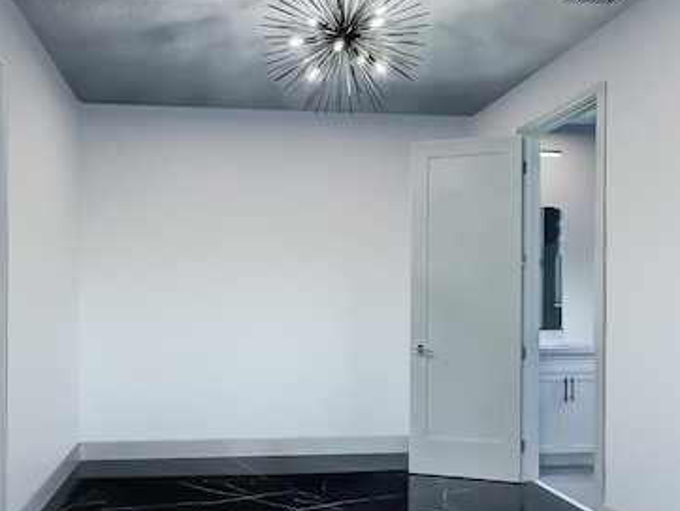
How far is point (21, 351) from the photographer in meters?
2.74

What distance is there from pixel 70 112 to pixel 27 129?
1.06 metres

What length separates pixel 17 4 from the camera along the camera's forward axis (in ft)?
9.10

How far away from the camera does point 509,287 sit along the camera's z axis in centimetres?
410

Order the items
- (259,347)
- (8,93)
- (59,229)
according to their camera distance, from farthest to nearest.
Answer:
(259,347) > (59,229) > (8,93)

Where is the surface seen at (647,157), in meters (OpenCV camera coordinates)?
(1.49, -0.47, 3.10)

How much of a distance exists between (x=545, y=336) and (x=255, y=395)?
252 centimetres

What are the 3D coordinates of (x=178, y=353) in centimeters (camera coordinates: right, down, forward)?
(-127, 77, 427)

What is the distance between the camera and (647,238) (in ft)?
10.1

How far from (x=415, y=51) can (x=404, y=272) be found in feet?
5.81

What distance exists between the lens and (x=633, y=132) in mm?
3198

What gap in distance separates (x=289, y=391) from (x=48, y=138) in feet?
8.23

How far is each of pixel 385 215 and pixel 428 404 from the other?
5.00 ft

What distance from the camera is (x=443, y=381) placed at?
4142 millimetres

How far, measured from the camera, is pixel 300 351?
4.49 m

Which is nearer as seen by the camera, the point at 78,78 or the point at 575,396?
the point at 78,78

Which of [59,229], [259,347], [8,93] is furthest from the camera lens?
[259,347]

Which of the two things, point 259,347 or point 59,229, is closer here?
point 59,229

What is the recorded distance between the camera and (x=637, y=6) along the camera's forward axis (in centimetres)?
318

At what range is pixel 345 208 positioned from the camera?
464 cm

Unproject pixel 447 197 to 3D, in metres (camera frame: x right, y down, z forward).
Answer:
(0.73, -0.40, 4.22)

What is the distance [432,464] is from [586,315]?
6.57ft
